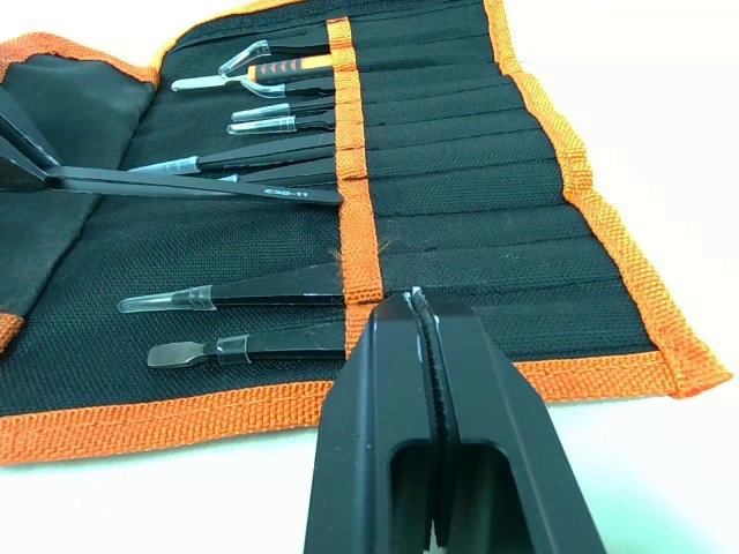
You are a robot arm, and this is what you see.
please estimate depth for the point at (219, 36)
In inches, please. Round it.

9 inches or so.

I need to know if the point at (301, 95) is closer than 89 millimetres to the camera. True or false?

false

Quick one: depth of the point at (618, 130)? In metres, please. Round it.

It's roughly 0.16 metres from the lens.

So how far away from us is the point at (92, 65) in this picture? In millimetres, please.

The depth is 196 millimetres.

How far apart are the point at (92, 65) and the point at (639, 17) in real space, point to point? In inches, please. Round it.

Close to 10 inches.

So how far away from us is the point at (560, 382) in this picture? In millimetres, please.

Close to 98 millimetres.

